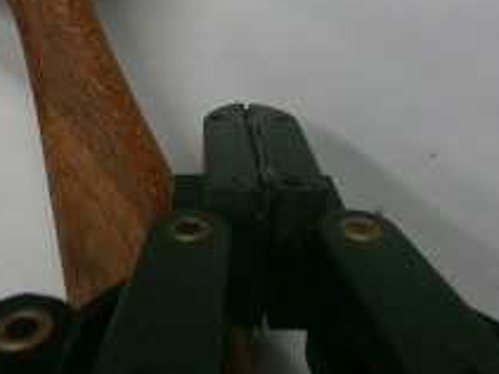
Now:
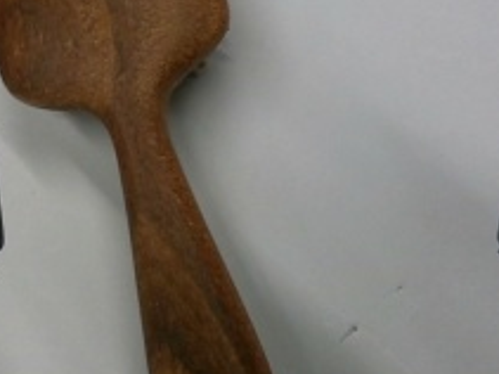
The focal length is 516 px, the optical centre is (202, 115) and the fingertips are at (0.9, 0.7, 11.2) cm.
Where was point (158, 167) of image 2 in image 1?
[71, 43]
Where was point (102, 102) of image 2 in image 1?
out of view
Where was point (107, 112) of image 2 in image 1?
out of view
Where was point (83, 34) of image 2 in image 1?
out of view
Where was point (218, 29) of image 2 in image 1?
out of view
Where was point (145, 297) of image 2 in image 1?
[59, 215]
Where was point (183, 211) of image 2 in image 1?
[105, 99]
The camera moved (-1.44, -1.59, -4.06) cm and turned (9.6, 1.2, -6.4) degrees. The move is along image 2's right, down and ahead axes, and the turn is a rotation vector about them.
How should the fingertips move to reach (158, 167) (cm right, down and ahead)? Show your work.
Same point in image 1: (71, 43)
Lens distortion: small
Corrected for the turn = (71, 43) rotated by (-9.6, -1.2, 6.4) degrees = (65, 115)
Parallax in x = 65 - 158 = -93 px
Pixels from centre = 65 - 202 = -137 px
Depth = (focal length * move right - pixels from centre * move ahead) / parallax = (516 * (-1.44) - (-137) * (-4.06)) / (-93) = (-743.04 - 556.22) / (-93) = -1299.26 / (-93) = 14.0 cm
Right of the camera = (x - centre x) * depth / focal length = (158 - 202) * 14.0 / 516 = -1.2 cm
Down from the camera = (y - centre y) * depth / focal length = (167 - 115) * 14.0 / 516 = 1.4 cm
From the fingertips = (right, down, depth) - fingertips = (-1.2, 1.4, 14.0) - (0.9, 0.7, 11.2) = (-2.1, 0.7, 2.8) cm
If I closed now, would that point be between the fingertips? no
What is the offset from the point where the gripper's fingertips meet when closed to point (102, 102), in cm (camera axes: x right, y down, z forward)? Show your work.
Same point in image 1: out of view, so can't triangulate
Estimated depth ≈ 15.8 cm
Right of the camera = (x - centre x) * depth / focal length = (102 - 202) * 15.8 / 516 = -3.1 cm
Down from the camera = (y - centre y) * depth / focal length = (102 - 115) * 15.8 / 516 = -0.4 cm
From the fingertips = (right, down, depth) - fingertips = (-3.1, -0.4, 15.8) - (0.9, 0.7, 11.2) = (-4.0, -1.1, 4.6) cm
If I closed now, would that point be between the fingertips? no
